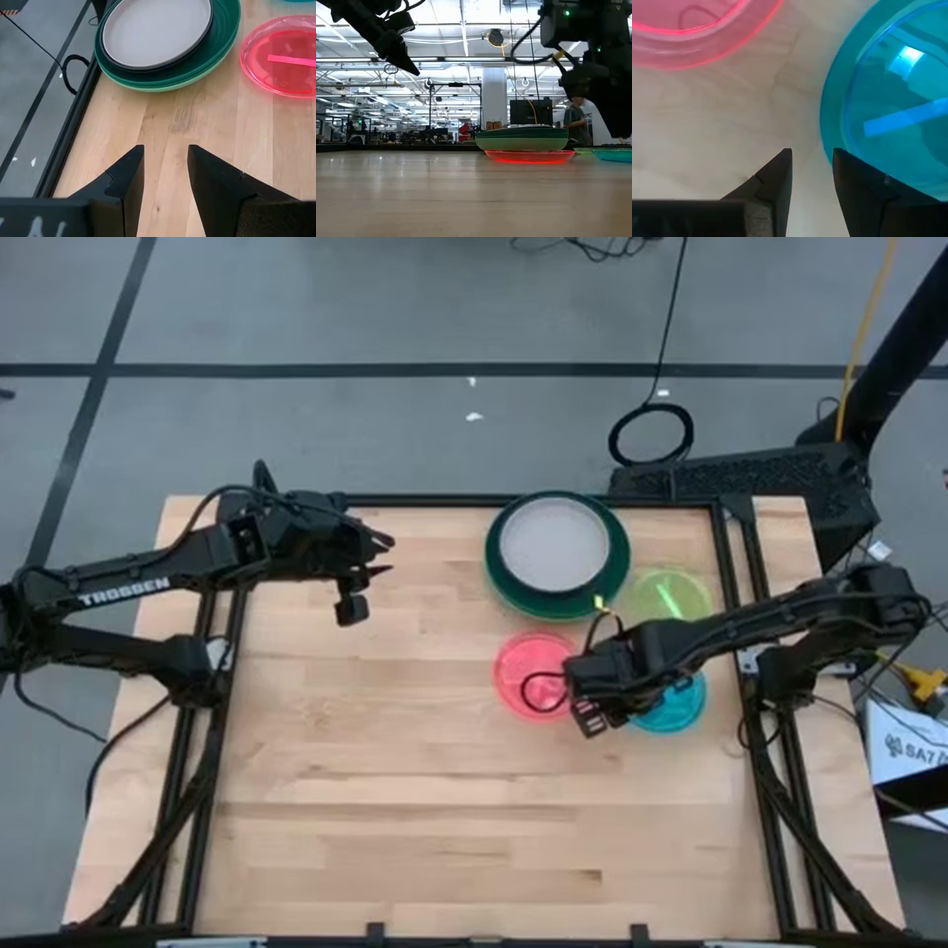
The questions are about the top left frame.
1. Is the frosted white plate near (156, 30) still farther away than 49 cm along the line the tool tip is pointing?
No.
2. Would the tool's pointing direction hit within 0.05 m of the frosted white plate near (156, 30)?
No.
